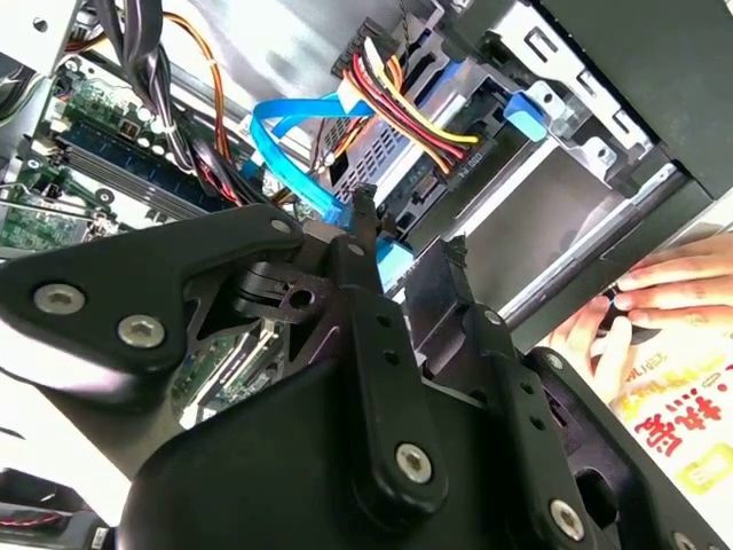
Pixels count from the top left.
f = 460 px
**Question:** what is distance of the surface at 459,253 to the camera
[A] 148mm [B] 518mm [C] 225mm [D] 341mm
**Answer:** [A]

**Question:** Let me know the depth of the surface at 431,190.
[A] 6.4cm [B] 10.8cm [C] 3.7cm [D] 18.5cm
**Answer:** [D]

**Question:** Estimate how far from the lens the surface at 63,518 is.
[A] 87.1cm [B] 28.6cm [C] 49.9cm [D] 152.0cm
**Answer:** [B]

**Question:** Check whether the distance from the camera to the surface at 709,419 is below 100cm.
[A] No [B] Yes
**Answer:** [B]

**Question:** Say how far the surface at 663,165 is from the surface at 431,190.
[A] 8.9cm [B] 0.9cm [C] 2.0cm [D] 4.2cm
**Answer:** [A]

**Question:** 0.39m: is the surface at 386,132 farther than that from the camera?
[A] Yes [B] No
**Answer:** [B]

